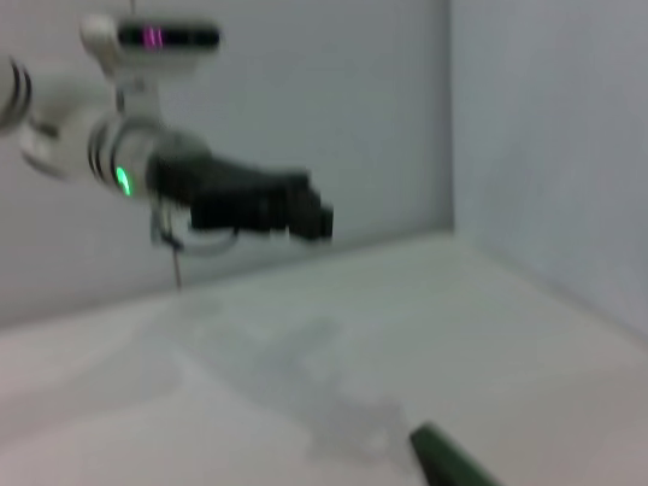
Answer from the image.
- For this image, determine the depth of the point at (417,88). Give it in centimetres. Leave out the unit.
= 89.6
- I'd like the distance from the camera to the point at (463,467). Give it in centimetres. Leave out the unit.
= 41.0
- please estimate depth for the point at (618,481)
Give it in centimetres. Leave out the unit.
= 51.0
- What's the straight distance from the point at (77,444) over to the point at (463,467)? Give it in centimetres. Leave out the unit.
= 34.1
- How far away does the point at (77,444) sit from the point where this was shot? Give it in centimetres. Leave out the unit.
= 60.3
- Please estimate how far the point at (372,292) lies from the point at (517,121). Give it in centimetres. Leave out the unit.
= 23.9
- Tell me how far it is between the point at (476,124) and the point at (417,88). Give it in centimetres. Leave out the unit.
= 9.3
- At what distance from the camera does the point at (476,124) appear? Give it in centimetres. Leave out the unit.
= 85.0
